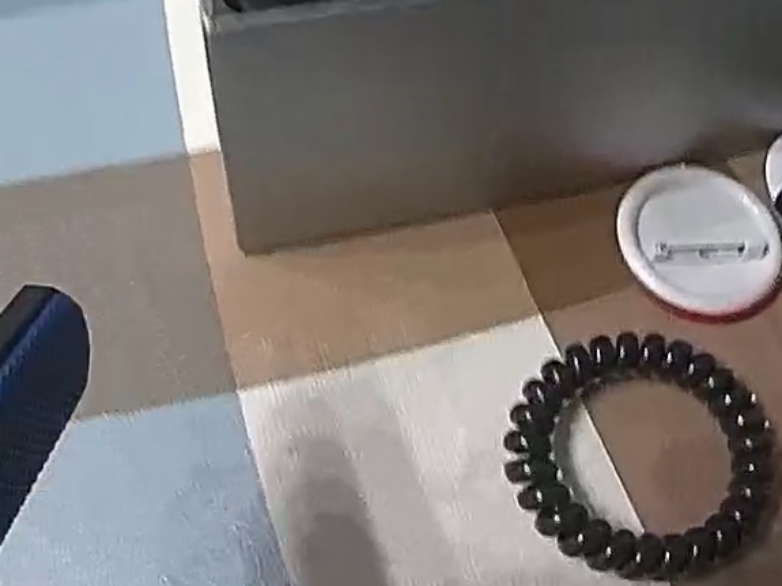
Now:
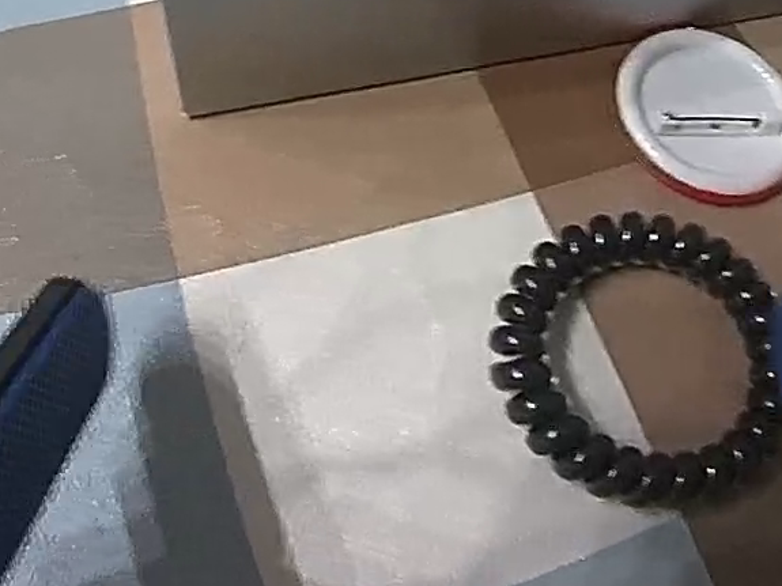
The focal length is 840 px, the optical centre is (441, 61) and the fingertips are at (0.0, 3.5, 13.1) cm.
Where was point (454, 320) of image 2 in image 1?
[475, 424]
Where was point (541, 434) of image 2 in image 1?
[548, 519]
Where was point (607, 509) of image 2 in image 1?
[605, 581]
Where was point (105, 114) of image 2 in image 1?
[170, 249]
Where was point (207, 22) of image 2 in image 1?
[261, 175]
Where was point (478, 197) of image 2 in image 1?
[495, 320]
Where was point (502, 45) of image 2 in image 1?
[516, 188]
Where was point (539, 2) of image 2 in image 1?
[547, 150]
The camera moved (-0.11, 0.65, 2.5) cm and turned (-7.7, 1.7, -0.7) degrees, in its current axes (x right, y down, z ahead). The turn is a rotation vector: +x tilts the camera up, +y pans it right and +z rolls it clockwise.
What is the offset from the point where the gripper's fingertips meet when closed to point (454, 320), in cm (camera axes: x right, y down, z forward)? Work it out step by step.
Match in image 1: (475, 424)
Lens distortion: too large to triangulate
Estimated depth ≈ 13.2 cm
Right of the camera = (x − centre x) × depth ÷ focal length = (454 − 441) × 13.2 ÷ 840 = 0.2 cm
Down from the camera = (y − centre y) × depth ÷ focal length = (320 − 61) × 13.2 ÷ 840 = 4.1 cm
From the fingertips = (right, down, depth) − fingertips = (0.2, 4.1, 13.2) − (0.0, 3.5, 13.1) = (0.2, 0.6, 0.1) cm
Between the fingers? yes
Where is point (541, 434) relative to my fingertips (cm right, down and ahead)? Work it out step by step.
Match in image 1: (548, 519)
Lens distortion: too large to triangulate
Estimated depth ≈ 11.5 cm
Right of the camera ≈ 1.5 cm
Down from the camera ≈ 5.5 cm
From the fingertips = (right, down, depth) − fingertips = (1.5, 5.5, 11.5) − (0.0, 3.5, 13.1) = (1.5, 2.0, -1.6) cm
Between the fingers? maybe
